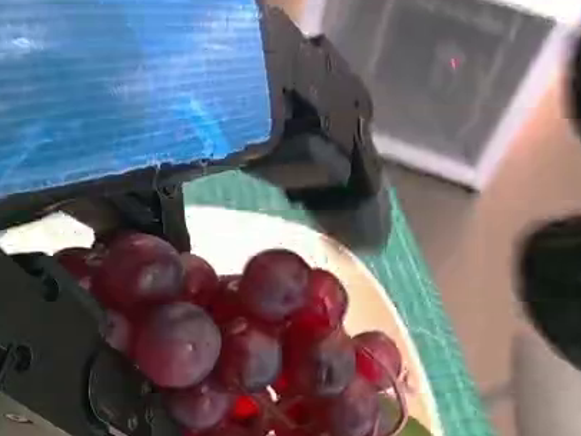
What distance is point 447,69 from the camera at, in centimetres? approx. 142.1cm
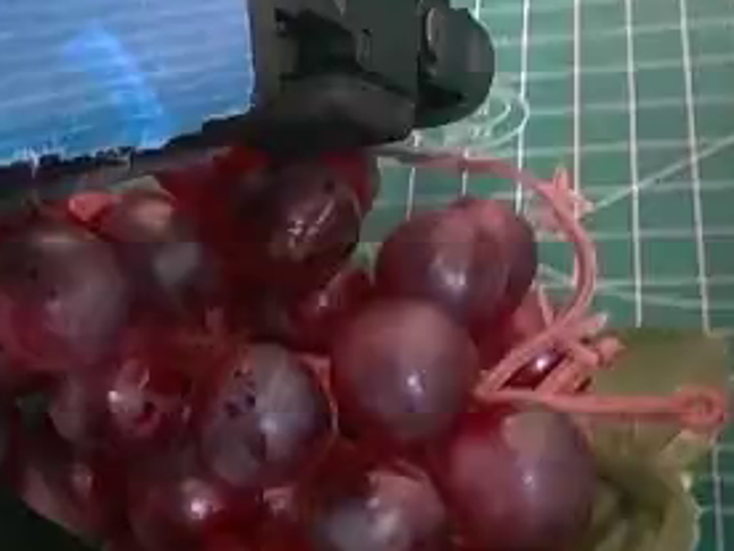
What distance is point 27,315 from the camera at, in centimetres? approx. 11.0cm
